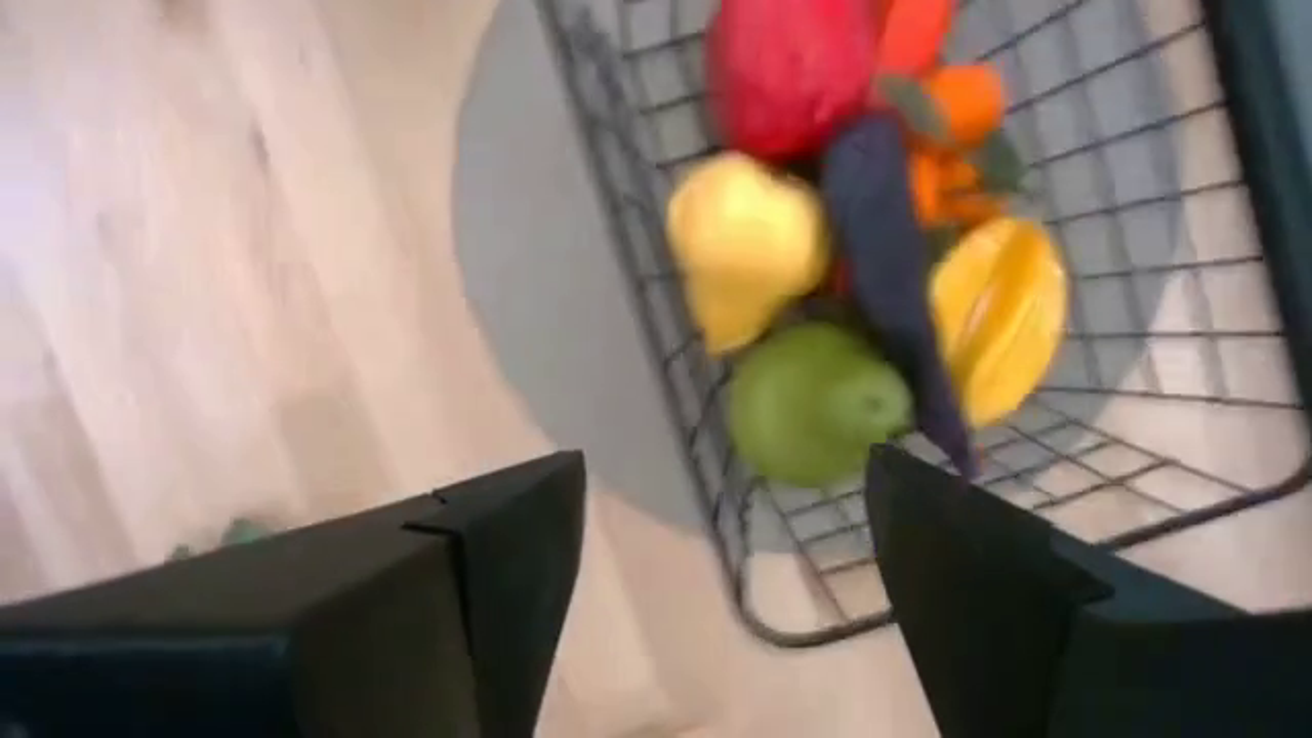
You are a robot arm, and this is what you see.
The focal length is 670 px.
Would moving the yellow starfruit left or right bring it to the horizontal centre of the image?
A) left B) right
A
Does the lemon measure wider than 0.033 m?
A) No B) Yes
B
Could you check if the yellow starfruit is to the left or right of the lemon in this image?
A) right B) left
A
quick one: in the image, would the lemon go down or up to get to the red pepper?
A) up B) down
A
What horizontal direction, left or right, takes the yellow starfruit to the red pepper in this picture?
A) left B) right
A
